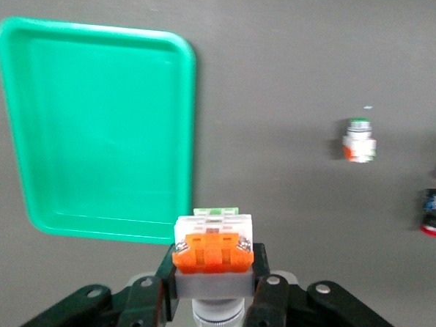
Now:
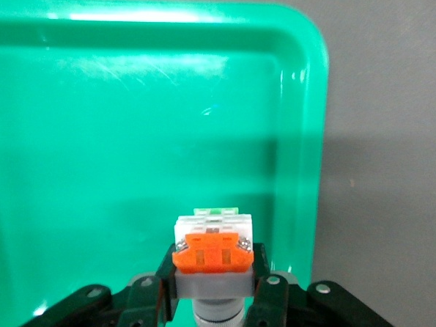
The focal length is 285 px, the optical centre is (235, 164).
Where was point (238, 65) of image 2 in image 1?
[158, 56]
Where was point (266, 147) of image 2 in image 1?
[172, 98]
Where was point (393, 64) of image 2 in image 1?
[237, 60]
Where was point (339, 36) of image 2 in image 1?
[208, 44]
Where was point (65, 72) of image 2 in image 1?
[74, 54]
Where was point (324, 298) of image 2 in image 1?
on the gripper
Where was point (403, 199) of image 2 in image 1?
[246, 133]
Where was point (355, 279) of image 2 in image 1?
[223, 175]
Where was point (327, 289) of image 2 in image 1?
on the gripper
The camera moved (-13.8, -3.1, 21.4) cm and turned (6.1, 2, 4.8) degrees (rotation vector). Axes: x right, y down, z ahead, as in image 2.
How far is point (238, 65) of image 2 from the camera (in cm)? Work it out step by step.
Same point in image 1: (158, 56)
Lens distortion: small
Corrected for the turn = (158, 56) rotated by (-6.1, -2, -4.8) degrees = (143, 95)
Disparity in x = 143 − 238 = -95 px
Pixels from centre = 143 − 235 = -92 px
Depth = (focal length × move right − pixels from centre × move ahead) ÷ disparity = (285 × (-13.8) − (-92) × 21.4) ÷ (-95) = (-3933 − (-1968.8)) ÷ (-95) = -1964.2 ÷ (-95) = 20.7 cm
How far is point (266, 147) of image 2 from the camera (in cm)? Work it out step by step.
Same point in image 1: (172, 98)
Lens distortion: small
Corrected for the turn = (172, 98) rotated by (-6.1, -2, -4.8) degrees = (159, 135)
Disparity in x = 159 − 266 = -107 px
Pixels from centre = 159 − 235 = -76 px
Depth = (focal length × move right − pixels from centre × move ahead) ÷ disparity = (285 × (-13.8) − (-76) × 21.4) ÷ (-107) = (-3933 − (-1626.4)) ÷ (-107) = -2306.6 ÷ (-107) = 21.6 cm
